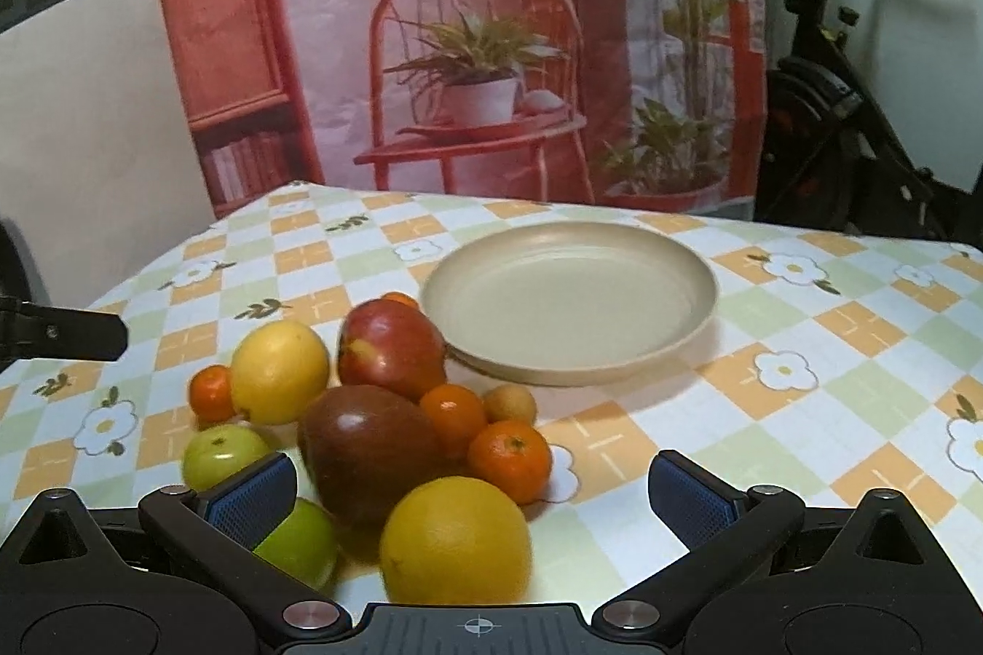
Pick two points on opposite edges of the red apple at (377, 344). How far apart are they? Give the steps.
Actual size ≈ 5.6 cm
Opposite edges: (340, 335), (444, 360)
Apparent size = √((444 - 340)² + (360 - 335)²) = 107 px
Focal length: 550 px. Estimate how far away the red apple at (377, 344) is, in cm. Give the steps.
Distance = focal length · actual size / apparent size = 550 · 5.6 / 107 = 28.8 cm
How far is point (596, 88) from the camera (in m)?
1.002
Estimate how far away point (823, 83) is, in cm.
97.9
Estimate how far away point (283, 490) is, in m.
0.120
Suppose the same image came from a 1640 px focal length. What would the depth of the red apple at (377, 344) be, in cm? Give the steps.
Distance = focal length · actual size / apparent size = 1640 · 5.6 / 107 = 85.8 cm
